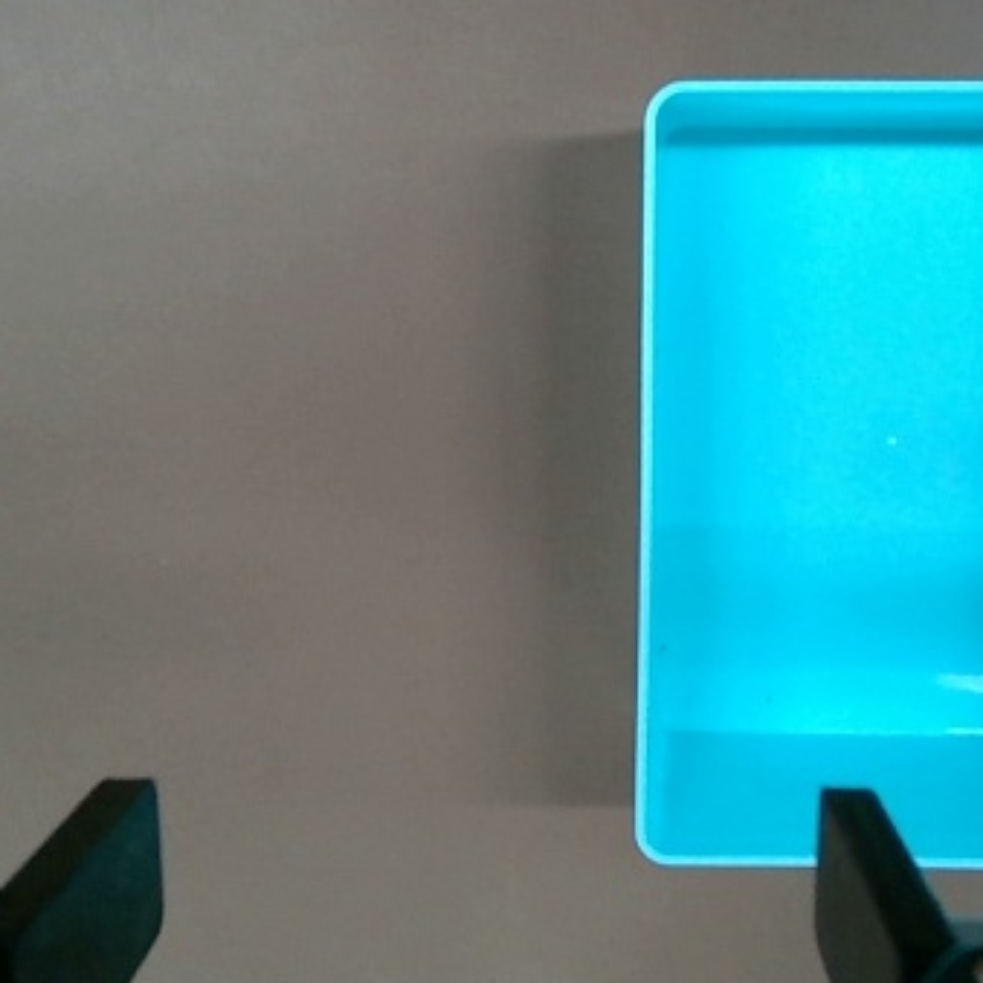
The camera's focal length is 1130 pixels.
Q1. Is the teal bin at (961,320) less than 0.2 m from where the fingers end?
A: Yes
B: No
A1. B: No

